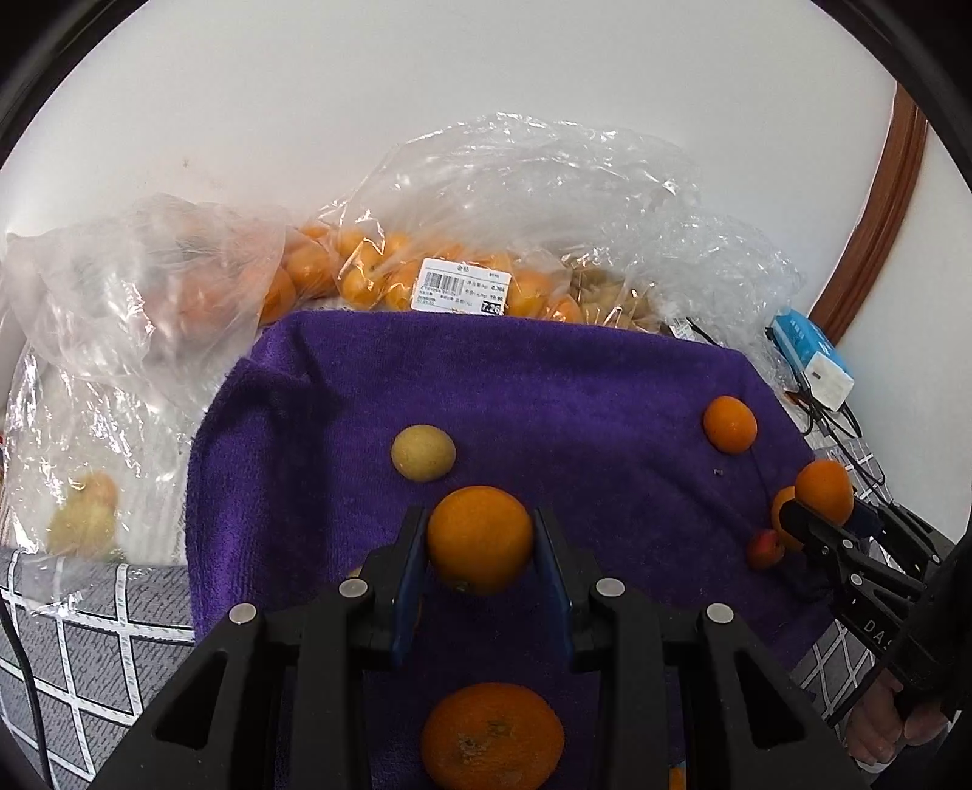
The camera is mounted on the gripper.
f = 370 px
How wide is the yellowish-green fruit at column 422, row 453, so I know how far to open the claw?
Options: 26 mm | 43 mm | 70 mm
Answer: 26 mm
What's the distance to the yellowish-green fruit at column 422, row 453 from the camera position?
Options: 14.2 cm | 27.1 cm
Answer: 14.2 cm
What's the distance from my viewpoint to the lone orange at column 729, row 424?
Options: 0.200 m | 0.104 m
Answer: 0.200 m
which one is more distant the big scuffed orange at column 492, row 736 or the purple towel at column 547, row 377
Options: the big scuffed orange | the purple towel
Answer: the purple towel
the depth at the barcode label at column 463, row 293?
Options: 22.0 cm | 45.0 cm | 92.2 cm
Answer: 22.0 cm
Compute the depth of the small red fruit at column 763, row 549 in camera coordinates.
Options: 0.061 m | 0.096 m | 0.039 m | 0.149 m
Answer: 0.149 m
